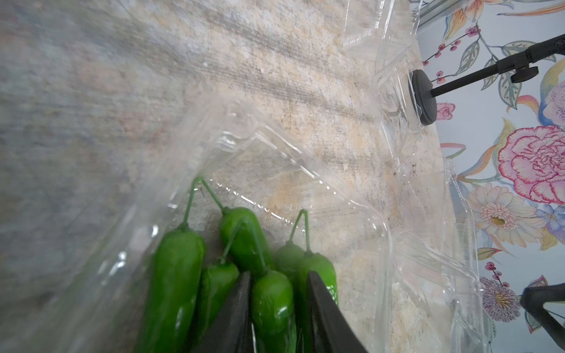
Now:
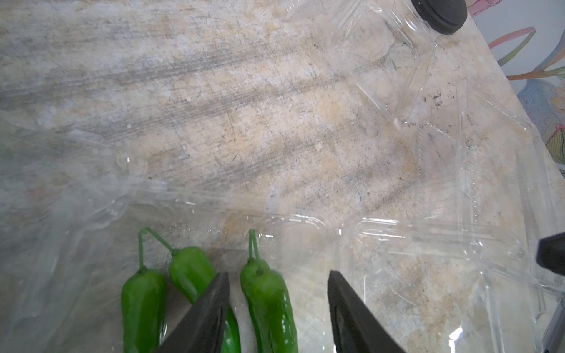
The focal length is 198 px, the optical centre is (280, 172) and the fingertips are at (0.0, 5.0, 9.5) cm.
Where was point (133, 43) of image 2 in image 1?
out of view
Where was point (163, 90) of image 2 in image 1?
[243, 49]
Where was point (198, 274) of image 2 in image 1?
[253, 237]
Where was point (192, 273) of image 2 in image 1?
[246, 234]
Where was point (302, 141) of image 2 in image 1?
[336, 156]
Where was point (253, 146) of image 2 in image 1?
[302, 142]
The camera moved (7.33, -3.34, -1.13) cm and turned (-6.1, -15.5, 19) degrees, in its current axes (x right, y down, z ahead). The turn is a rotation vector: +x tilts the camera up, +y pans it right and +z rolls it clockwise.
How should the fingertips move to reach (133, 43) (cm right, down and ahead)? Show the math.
Match in image 1: out of view, so can't triangulate
Depth ≈ 15.4 cm
Right of the camera ≈ -11.5 cm
Down from the camera ≈ -9.4 cm
Offset = (right, down, depth) − fingertips = (-11.5, -9.4, 15.4) − (0.0, 5.0, 9.5) = (-11.5, -14.4, 5.9) cm
Between the fingers? no
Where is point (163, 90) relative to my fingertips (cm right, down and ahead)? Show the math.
Match in image 1: (243, 49)
Lens distortion: small
Without the rotation = (243, 49) rotated by (6.1, 15.5, -19) degrees = (253, 35)
Shift in x = 253 − 163 = 90 px
Pixels from centre = 253 − 280 = -27 px
Depth = (focal length × move right − pixels from centre × move ahead) / shift = (198 × 7.33 − (-27) × (-1.13)) / 90 = (1451.34 − 30.51) / 90 = 1420.83 / 90 = 15.8 cm
Right of the camera ≈ -9.3 cm
Down from the camera ≈ -6.1 cm
Offset = (right, down, depth) − fingertips = (-9.3, -6.1, 15.8) − (0.0, 5.0, 9.5) = (-9.3, -11.1, 6.3) cm
Between the fingers? no
